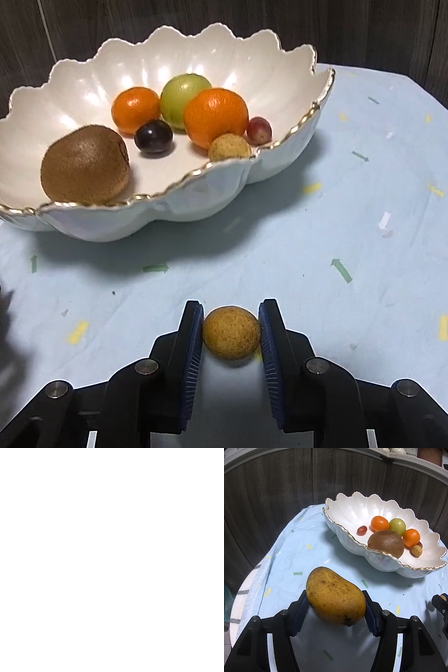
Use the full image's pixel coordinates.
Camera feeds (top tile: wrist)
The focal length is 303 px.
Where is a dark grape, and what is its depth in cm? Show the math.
Location: (153, 137)
Endpoints: (139, 150), (170, 128)
Apparent span = sqrt((170 - 139)**2 + (150 - 128)**2) = 38 px
Physical span ~ 2.8 cm
Depth = focal length * physical span / apparent span = 303 * 2.8 / 38 = 22.3 cm
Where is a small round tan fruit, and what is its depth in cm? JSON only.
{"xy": [230, 332], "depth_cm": 10.5}
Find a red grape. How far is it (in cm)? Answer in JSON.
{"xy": [258, 129], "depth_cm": 20.3}
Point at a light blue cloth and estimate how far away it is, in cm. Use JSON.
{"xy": [397, 211], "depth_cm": 17.6}
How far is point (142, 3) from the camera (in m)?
0.40
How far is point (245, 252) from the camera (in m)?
0.17
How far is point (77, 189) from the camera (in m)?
0.16
